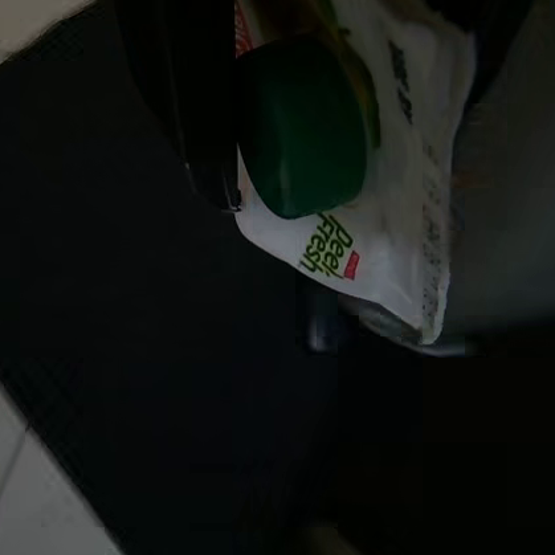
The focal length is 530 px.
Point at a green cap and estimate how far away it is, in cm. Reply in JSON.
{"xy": [309, 143], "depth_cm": 7.6}
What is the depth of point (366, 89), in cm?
7.3
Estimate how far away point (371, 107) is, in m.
0.074
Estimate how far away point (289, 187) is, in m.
0.079
